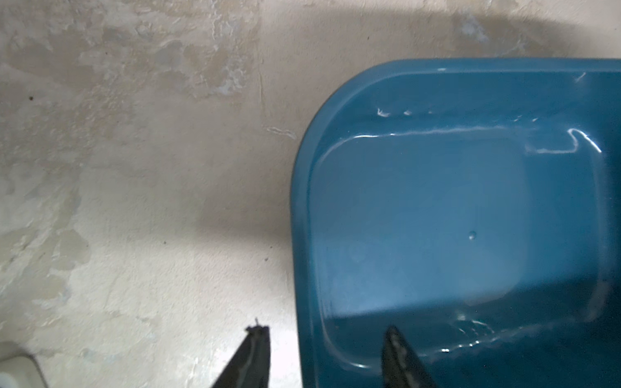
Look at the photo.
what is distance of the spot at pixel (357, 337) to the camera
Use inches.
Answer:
About 6.4 inches from the camera.
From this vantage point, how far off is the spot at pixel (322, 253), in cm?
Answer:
Its depth is about 16.0 centimetres.
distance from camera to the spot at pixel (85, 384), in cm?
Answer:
The spot at pixel (85, 384) sits about 15.0 centimetres away.
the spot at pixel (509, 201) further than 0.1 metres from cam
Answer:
yes
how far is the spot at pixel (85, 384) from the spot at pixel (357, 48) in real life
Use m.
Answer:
Just about 0.223 metres.
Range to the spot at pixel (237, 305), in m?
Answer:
I'd estimate 0.159 metres.
